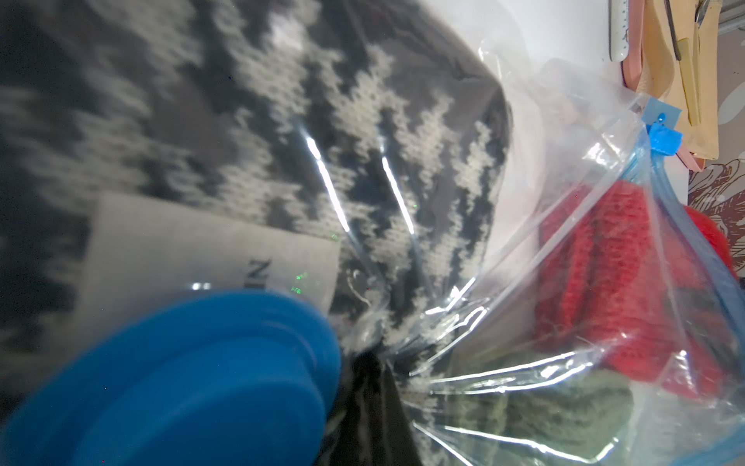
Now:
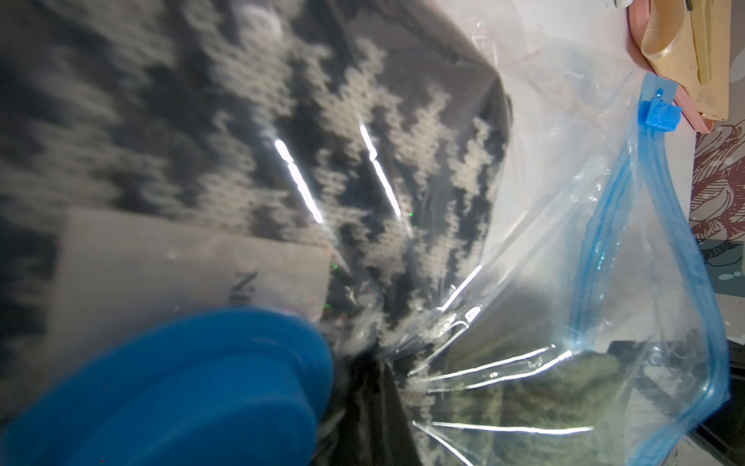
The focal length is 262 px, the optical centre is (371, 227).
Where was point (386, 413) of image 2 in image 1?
on the gripper
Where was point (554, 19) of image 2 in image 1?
[556, 76]
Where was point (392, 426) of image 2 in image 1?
on the gripper
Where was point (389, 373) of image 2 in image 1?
on the gripper
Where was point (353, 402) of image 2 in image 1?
on the gripper
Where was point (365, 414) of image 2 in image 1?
on the gripper
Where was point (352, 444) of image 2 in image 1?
on the gripper
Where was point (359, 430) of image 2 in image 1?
on the gripper
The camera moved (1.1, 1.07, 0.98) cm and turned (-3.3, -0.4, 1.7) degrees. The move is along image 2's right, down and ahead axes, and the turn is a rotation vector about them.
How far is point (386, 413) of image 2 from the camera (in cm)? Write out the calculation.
In image 1: it moves with the camera, so can't triangulate
Depth ~ 7.1 cm
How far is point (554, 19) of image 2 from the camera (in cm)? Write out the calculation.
In image 1: (556, 76)
Lens distortion: small, but non-square pixels can throw off triangulation
Depth ~ 16.4 cm
